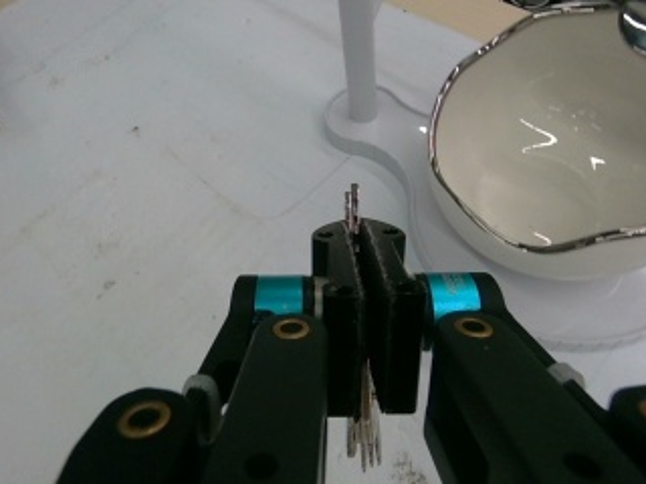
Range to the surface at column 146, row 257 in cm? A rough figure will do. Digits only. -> 31
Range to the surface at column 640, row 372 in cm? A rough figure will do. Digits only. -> 24
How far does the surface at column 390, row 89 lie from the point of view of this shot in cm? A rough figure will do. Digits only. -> 35
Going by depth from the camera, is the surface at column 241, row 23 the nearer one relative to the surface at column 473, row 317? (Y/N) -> N
